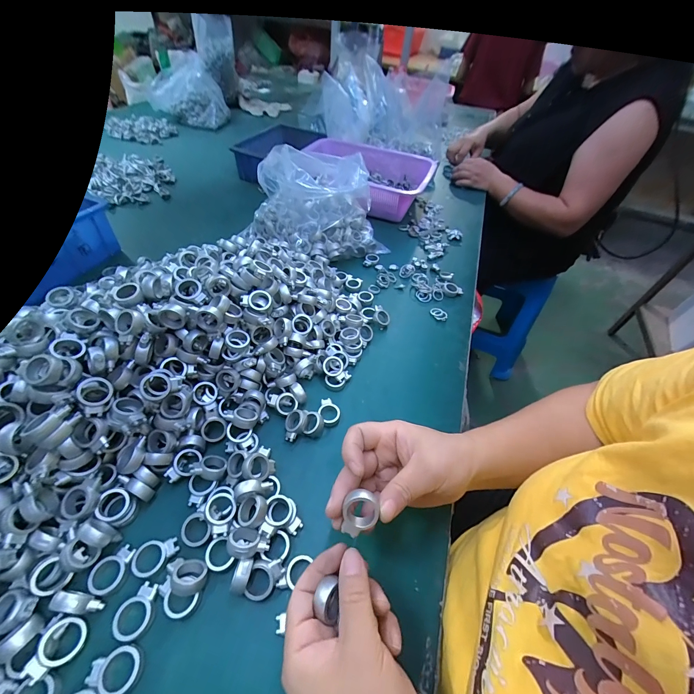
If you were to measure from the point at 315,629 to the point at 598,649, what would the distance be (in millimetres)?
150

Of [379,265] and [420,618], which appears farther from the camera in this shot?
[379,265]

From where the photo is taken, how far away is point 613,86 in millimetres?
534

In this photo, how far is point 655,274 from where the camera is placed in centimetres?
154.6

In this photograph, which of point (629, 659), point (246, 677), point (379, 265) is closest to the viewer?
point (629, 659)

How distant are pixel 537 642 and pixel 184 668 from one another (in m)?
0.236

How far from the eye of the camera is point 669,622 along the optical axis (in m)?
0.127

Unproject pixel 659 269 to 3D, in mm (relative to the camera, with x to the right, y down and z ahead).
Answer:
(1564, -387, 1536)

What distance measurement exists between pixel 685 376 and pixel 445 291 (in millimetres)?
341

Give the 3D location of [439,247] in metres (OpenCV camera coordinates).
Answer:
(0.181, -0.196, 0.604)

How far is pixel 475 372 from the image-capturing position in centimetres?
125.9

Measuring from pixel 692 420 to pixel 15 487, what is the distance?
478 millimetres

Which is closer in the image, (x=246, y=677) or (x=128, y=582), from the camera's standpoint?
(x=246, y=677)

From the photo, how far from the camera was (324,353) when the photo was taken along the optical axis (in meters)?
0.402

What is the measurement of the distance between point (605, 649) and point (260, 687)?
221 mm

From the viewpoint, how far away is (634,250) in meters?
1.507

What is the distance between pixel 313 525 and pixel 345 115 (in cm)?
89.8

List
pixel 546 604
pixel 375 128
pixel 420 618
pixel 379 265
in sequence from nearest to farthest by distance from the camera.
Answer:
pixel 546 604 → pixel 420 618 → pixel 379 265 → pixel 375 128

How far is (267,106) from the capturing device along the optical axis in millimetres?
1167

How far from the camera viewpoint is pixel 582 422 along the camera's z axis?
286mm

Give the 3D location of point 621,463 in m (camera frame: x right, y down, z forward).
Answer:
(0.164, 0.070, 0.183)

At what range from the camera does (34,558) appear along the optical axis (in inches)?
9.73

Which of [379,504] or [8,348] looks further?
[8,348]
